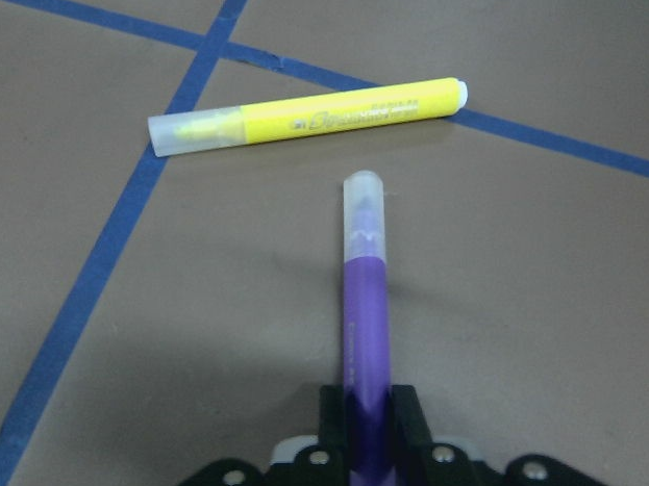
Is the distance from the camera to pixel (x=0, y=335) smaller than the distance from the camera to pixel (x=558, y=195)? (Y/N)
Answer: Y.
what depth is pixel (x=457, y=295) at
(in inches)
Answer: Depth: 7.3 in.
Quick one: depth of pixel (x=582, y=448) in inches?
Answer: Pixel (x=582, y=448) sits about 6.5 in away.
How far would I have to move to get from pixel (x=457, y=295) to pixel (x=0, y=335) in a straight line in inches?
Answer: Around 6.4 in, point to point.
